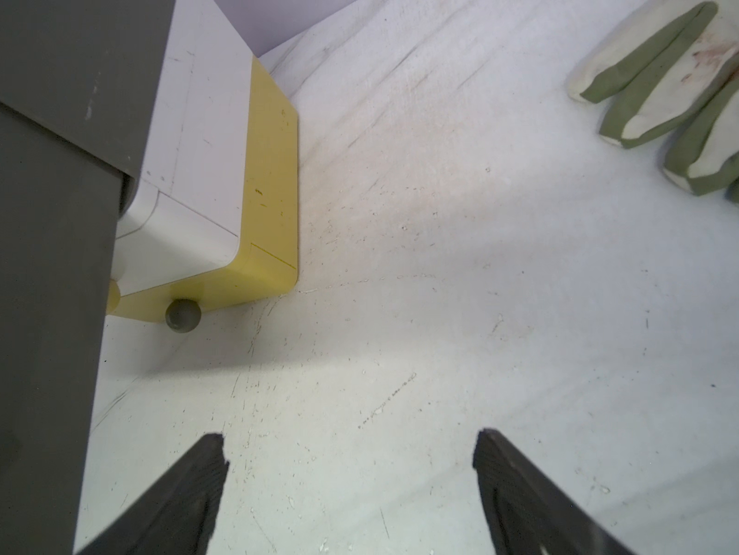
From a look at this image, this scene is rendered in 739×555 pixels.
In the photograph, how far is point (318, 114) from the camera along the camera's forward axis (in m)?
0.327

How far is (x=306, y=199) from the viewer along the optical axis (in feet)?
0.986

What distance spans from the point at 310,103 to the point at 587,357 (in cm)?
32.7

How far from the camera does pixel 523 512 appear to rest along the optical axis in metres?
0.077

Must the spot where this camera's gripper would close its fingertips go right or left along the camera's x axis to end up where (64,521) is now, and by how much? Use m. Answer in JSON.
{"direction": "left", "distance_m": 0.104}

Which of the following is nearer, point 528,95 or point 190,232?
point 190,232

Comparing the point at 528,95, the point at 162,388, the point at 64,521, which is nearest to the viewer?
the point at 64,521

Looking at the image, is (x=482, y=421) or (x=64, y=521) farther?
(x=482, y=421)

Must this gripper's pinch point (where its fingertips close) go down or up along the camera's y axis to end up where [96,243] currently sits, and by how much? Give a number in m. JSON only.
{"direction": "up", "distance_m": 0.063}

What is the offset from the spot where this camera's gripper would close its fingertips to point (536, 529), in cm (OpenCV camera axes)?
(4.3, 0.3, -2.4)

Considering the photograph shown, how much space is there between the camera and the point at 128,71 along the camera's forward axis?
6.09 inches

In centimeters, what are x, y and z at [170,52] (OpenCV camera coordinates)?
(-12.6, -13.3, 18.4)

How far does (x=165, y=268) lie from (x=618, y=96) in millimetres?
320

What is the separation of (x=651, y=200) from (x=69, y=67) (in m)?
0.314

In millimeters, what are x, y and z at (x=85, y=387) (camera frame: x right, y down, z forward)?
(-115, 41, 117)

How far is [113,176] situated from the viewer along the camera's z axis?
0.142 metres

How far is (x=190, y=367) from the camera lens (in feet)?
0.979

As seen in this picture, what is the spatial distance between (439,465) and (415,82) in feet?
0.954

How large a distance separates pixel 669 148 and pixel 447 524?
250 millimetres

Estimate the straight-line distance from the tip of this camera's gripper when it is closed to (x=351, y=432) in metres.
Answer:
0.140

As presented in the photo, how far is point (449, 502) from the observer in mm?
193

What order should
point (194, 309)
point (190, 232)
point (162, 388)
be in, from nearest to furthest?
1. point (190, 232)
2. point (194, 309)
3. point (162, 388)

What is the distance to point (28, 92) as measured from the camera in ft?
0.369

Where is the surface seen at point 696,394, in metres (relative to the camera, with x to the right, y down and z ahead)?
(0.162, 0.054, 0.169)

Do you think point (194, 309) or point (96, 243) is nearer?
point (96, 243)

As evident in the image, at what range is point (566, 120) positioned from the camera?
0.229 meters

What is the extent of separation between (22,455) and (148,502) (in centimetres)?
7.8
